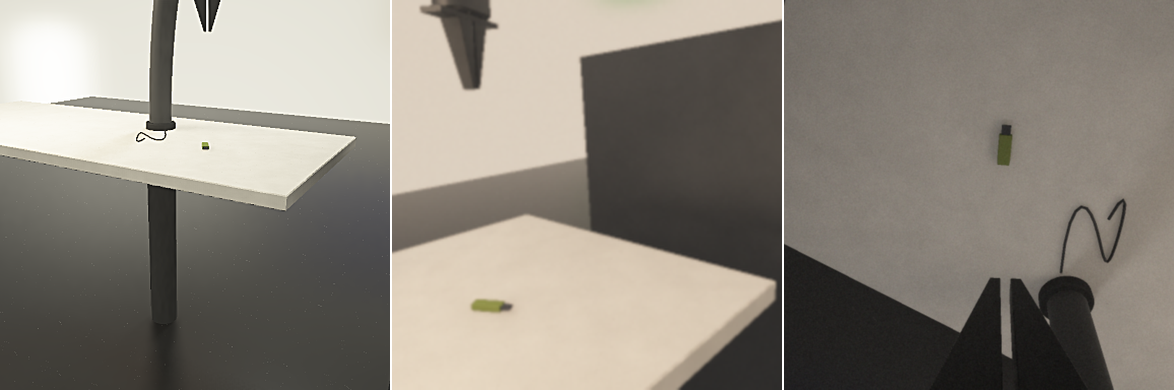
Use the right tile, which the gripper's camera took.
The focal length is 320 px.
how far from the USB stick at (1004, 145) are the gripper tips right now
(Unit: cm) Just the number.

26.4

